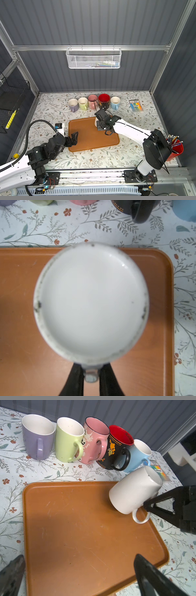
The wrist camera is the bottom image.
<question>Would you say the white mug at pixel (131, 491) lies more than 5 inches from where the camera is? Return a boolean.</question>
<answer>True</answer>
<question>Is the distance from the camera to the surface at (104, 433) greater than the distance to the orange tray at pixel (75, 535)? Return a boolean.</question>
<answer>True</answer>
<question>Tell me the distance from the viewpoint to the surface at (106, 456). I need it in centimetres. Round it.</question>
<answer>42 centimetres.</answer>
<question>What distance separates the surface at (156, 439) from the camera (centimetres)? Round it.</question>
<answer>76 centimetres.</answer>
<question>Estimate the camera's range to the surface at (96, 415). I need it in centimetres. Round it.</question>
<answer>54 centimetres.</answer>
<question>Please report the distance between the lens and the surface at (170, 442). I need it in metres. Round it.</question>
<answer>0.79 metres.</answer>
